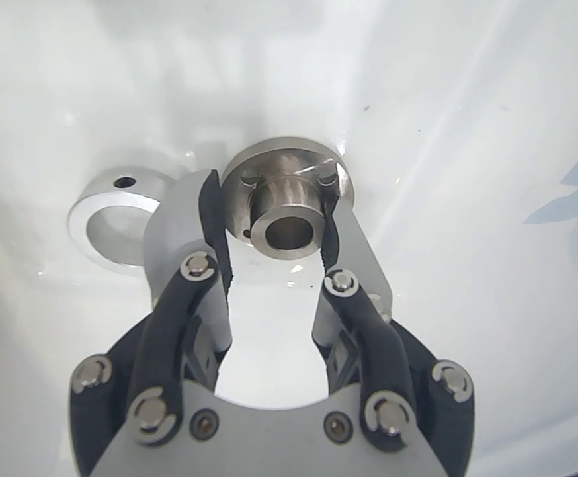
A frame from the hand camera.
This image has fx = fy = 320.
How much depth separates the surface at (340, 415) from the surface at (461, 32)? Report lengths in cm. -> 2.9 cm, approximately.
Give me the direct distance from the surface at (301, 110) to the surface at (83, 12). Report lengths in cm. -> That's roughly 7.3 cm.
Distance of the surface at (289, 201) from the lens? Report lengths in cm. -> 11.4 cm or so.
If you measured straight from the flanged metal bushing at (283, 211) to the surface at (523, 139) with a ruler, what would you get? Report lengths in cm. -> I'd say 10.4 cm.
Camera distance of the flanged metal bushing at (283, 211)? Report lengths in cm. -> I'd say 11.5 cm.
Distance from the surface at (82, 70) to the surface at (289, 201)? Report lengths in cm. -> About 8.1 cm, straight-line.
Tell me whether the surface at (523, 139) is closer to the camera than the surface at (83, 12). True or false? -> false
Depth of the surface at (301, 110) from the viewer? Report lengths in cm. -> About 10.9 cm from the camera.
